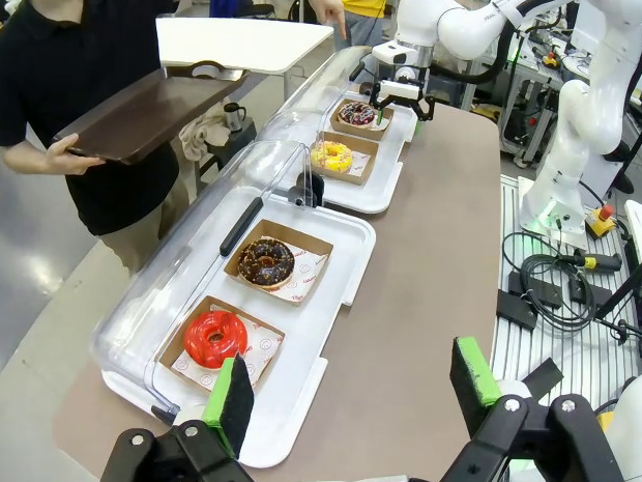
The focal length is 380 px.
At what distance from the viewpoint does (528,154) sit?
98.08 inches

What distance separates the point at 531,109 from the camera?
256.4 centimetres

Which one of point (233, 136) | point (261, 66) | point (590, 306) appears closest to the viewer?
point (590, 306)

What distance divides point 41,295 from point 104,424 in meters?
1.524

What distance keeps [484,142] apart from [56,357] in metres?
1.807

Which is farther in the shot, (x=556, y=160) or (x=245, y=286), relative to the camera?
(x=556, y=160)

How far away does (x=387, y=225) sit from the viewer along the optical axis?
717mm

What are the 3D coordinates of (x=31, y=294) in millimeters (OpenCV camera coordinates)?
(-1480, 272, 1503)

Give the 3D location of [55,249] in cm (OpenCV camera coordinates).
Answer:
(-145.6, 4.2, 170.2)

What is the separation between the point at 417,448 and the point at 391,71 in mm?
707

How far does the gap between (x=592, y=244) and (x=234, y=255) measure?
0.993 meters

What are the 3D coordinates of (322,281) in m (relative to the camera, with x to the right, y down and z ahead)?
(0.003, 0.066, 0.611)

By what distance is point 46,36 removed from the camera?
41.6cm

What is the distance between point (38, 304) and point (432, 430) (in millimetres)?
1852

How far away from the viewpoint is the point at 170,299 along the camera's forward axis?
384 millimetres

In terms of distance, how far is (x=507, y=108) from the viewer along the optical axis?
2.278 m

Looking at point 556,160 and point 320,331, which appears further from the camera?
point 556,160

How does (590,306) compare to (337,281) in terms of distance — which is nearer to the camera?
(337,281)

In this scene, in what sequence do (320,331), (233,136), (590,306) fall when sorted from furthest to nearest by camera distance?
(233,136)
(590,306)
(320,331)

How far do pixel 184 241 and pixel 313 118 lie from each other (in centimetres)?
32.0

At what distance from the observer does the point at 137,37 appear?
0.582 metres

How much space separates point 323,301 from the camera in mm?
587

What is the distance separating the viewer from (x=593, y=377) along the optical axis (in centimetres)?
65.7
